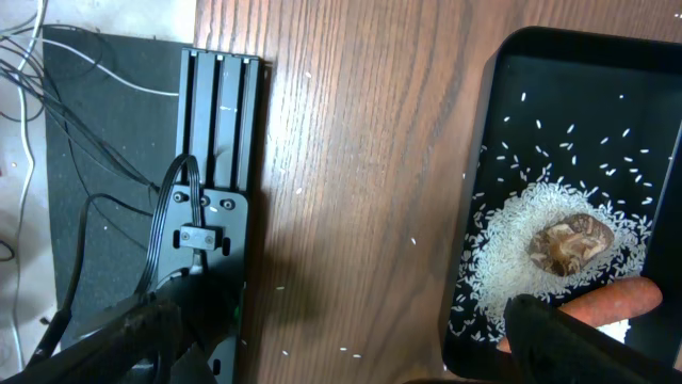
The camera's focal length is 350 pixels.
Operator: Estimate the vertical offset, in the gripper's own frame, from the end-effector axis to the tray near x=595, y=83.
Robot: 3.0 centimetres up
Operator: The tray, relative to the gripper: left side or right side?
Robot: right
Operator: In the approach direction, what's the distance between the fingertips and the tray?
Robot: 21.0 centimetres
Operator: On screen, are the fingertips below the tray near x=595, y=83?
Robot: yes
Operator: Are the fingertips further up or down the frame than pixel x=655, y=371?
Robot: up
